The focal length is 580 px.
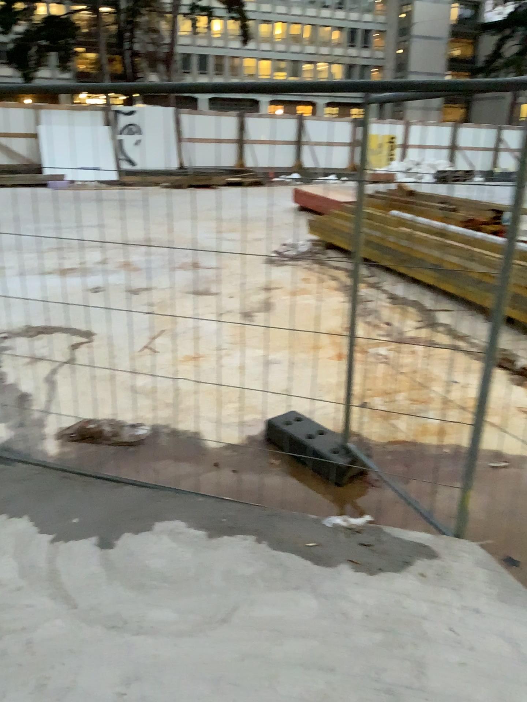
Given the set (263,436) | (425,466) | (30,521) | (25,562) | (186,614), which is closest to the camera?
(186,614)

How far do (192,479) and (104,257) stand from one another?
1.24 m

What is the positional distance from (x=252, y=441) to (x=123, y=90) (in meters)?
2.11

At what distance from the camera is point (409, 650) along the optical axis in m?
1.81

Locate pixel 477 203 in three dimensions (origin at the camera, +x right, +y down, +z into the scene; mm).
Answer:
(741, -484, 2006)

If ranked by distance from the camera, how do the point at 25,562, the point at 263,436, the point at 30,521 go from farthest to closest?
the point at 263,436
the point at 30,521
the point at 25,562

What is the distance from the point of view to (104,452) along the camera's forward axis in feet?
10.8

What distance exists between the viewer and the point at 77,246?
2572 millimetres

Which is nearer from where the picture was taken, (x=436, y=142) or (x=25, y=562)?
(x=436, y=142)

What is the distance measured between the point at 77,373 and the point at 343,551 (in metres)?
2.49

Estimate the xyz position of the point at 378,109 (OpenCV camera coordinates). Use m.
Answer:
(0.53, -1.05, 2.63)

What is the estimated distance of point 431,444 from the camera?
356 centimetres

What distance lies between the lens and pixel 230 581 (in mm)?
2121

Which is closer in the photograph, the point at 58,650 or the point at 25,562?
the point at 58,650

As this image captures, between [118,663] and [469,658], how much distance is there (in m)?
1.08

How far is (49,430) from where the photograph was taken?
142 inches

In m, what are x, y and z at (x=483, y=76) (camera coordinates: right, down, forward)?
(0.71, -0.86, 1.87)

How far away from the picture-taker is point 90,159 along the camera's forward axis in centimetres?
242

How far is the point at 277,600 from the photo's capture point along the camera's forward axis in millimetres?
2025

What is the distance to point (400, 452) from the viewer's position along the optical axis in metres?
3.46

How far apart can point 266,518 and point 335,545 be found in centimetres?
33

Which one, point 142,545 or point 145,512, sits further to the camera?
point 145,512

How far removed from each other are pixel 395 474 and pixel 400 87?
6.52 ft
